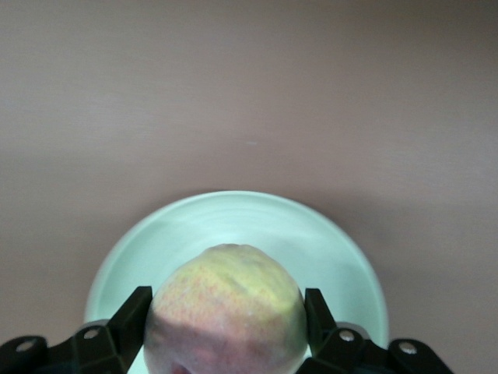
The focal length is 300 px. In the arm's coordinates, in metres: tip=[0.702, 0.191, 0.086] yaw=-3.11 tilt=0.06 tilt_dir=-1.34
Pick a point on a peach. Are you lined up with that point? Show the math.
Peach: at (227, 315)
Going straight down, the gripper lands at: (231, 297)
Gap right in the image: about 0.001 m
Gap up in the image: about 0.014 m (as if seen from straight overhead; perspective puts the point's pixel below the landing spot)
Image right, in the arm's axes = (cos(yaw), sin(yaw)) = (cos(-3.11), sin(-3.11)) = (-1.000, -0.032)
Image up, in the arm's axes = (-sin(yaw), cos(yaw)) = (0.032, -1.000)
Move = gap right * image right + gap up * image up = 0.001 * (-1.000, -0.032) + 0.014 * (0.032, -1.000) = (-0.001, -0.014) m
New position = tip + move = (0.702, 0.191) + (-0.001, -0.014) = (0.701, 0.177) m
Length of the move = sqrt((-0.001)^2 + (-0.014)^2) = 0.014 m
Lined up (within 0.02 m)? 0.014 < 0.02, so yes
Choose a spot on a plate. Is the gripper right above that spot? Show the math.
Plate: at (308, 245)
Going straight down, the gripper lands at: (231, 297)
Gap right in the image: about 0.056 m
Gap up in the image: about 0.009 m
Image right, in the arm's axes = (cos(yaw), sin(yaw)) = (cos(-3.11), sin(-3.11)) = (-1.000, -0.032)
Image up, in the arm's axes = (-sin(yaw), cos(yaw)) = (0.032, -1.000)
Move = gap right * image right + gap up * image up = 0.056 * (-1.000, -0.032) + 0.009 * (0.032, -1.000) = (-0.056, -0.011) m
New position = tip + move = (0.702, 0.191) + (-0.056, -0.011) = (0.646, 0.180) m
Length of the move = sqrt((-0.056)^2 + (-0.011)^2) = 0.057 m
Lined up (within 0.02 m)? 0.057 >= 0.02, so no
